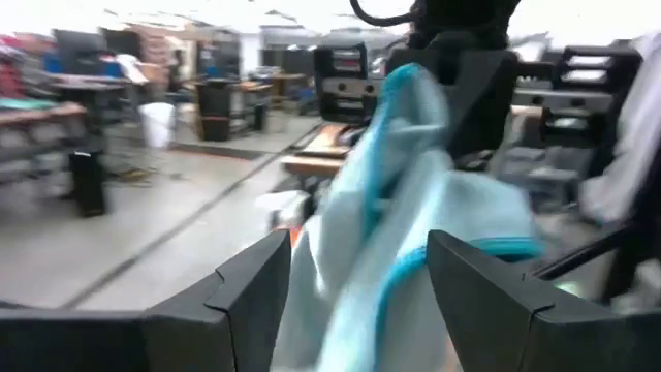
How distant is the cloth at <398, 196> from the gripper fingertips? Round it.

~0.05 m.

